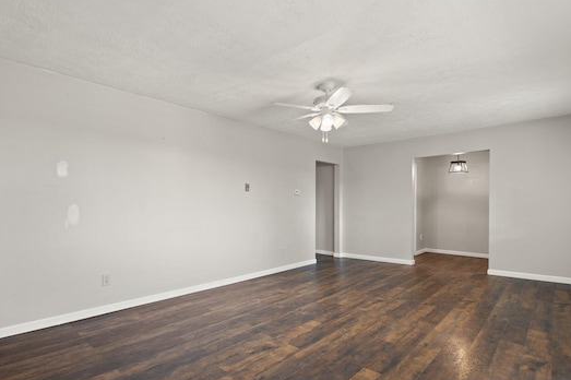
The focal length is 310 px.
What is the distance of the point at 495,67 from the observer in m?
3.27

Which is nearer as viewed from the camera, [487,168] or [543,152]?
[543,152]

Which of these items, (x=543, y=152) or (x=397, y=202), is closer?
(x=543, y=152)

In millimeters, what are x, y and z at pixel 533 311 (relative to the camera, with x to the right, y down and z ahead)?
(2794, 1392, 3738)

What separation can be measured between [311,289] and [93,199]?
3.06 metres

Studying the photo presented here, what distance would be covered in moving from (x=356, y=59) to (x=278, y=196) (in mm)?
3077

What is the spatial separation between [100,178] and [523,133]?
630 centimetres

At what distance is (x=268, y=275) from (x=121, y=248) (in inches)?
101

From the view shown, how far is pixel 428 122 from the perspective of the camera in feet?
17.4

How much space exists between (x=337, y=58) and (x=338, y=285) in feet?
10.5

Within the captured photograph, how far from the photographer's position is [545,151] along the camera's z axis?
527 centimetres

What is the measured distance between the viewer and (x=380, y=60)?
3024mm

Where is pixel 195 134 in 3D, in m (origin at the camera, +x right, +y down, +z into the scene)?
(-1.27, -0.77, 4.35)

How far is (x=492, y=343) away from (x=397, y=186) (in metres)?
4.11

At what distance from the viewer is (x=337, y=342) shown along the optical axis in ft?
9.05

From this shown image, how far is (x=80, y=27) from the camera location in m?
2.33

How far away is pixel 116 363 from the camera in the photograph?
2273 mm

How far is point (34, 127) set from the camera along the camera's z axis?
2894mm

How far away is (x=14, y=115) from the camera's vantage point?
2.79 metres

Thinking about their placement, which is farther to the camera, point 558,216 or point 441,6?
point 558,216

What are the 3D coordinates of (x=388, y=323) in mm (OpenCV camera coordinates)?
(1035, 1372, 3237)

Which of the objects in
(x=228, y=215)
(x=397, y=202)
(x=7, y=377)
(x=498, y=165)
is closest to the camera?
(x=7, y=377)

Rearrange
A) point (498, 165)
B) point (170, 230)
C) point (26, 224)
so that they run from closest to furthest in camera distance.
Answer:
1. point (26, 224)
2. point (170, 230)
3. point (498, 165)
